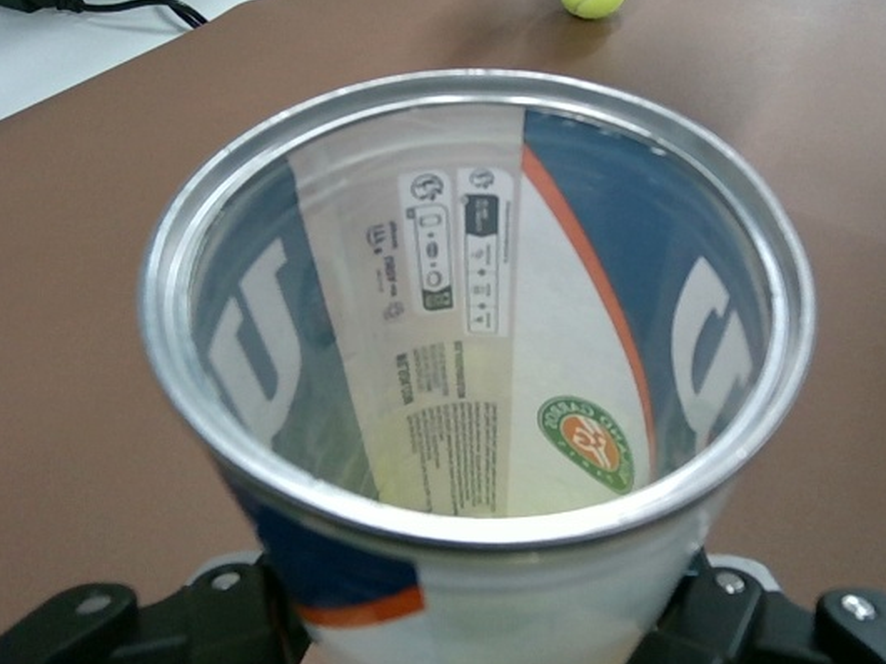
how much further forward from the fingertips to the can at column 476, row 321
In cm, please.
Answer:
about 1.2 cm
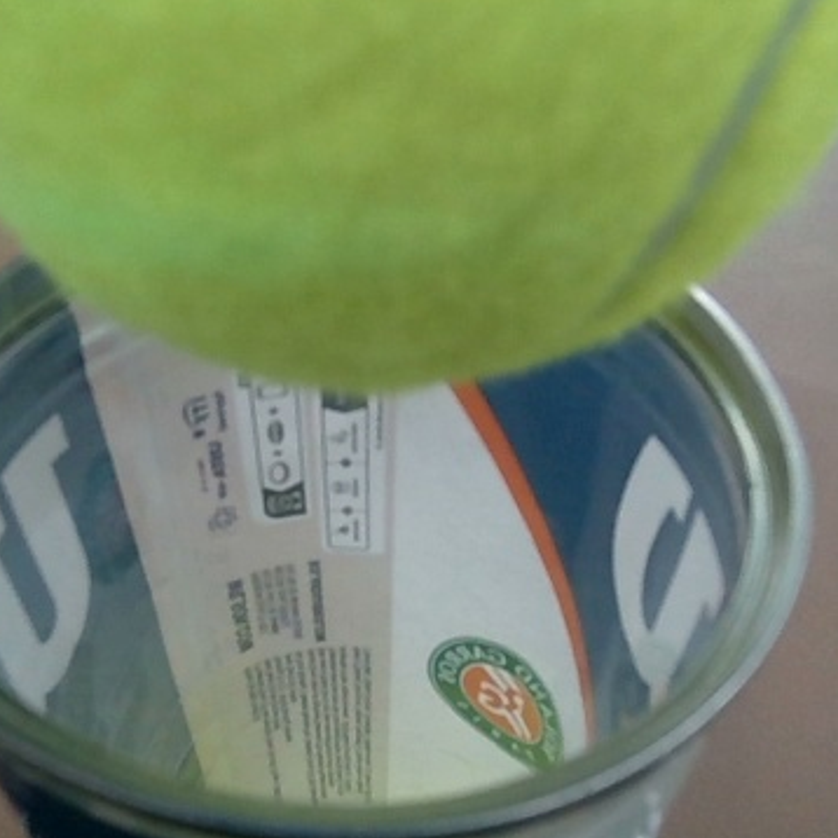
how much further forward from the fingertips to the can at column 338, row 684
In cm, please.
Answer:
about 4.3 cm
